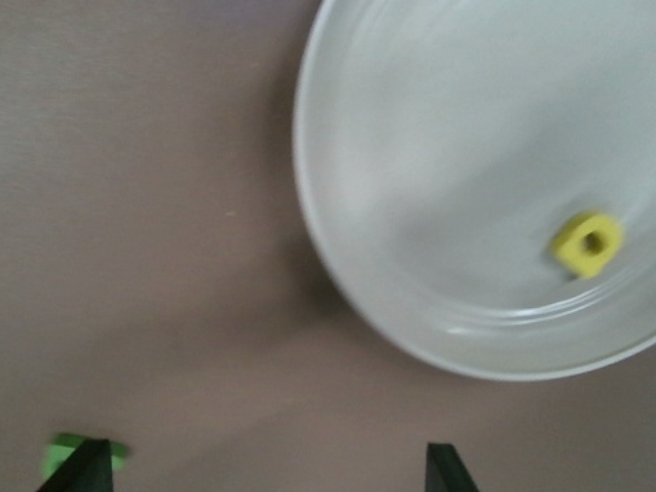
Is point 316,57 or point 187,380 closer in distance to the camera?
point 316,57

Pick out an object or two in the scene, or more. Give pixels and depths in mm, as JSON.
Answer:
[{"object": "beige plate", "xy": [416, 107], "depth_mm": 206}]

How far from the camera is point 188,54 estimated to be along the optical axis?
19.6 cm

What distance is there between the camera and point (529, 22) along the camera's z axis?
8.00 inches

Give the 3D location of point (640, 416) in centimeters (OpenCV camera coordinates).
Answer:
(15.7, 8.6, 27.0)

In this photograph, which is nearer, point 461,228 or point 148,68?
point 148,68

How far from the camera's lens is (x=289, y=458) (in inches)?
9.92

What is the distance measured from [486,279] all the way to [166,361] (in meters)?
0.143

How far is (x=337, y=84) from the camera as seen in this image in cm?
19.4

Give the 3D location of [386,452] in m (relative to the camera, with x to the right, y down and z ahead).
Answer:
(0.028, 0.100, 0.258)

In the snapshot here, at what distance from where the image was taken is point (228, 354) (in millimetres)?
232

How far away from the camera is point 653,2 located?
20.6 cm

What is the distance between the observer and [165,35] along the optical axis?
0.193m

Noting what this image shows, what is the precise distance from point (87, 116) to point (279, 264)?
0.093 meters

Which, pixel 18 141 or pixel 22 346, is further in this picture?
pixel 22 346

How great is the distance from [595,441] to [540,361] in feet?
0.252

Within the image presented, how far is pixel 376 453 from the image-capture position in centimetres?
25.7

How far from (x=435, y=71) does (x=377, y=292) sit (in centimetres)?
8.7
